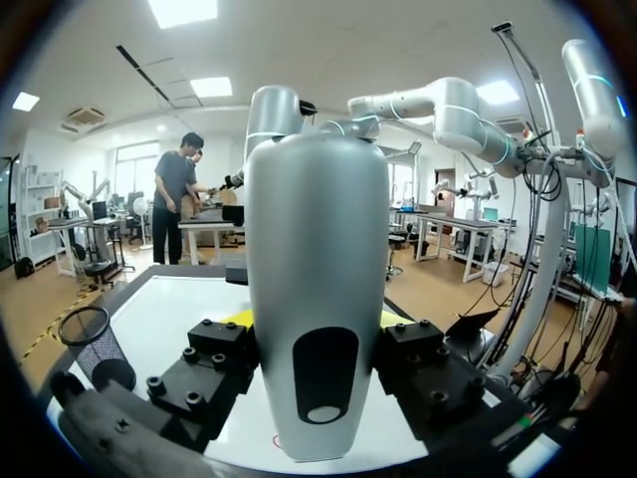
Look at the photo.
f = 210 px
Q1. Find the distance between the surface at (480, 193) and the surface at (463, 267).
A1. 1.28 m.

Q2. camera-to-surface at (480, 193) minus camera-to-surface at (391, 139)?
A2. -2.11 m.

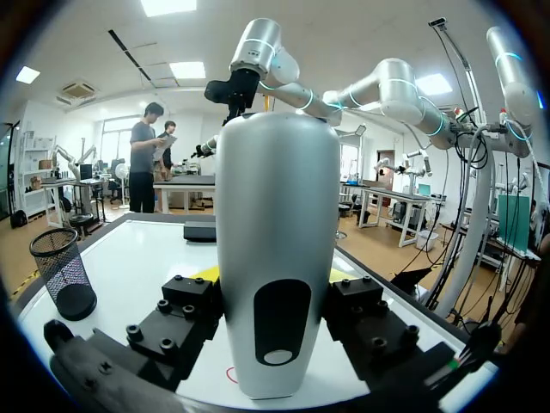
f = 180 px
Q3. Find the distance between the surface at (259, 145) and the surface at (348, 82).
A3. 3.48 m.

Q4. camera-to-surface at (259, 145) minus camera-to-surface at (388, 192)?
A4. -2.73 m.

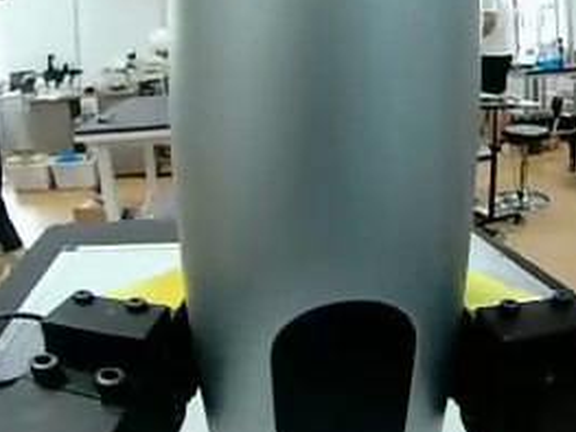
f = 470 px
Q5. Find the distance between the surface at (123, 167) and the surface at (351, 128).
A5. 4.00 m.

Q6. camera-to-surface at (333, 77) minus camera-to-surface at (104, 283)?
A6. -0.48 m.

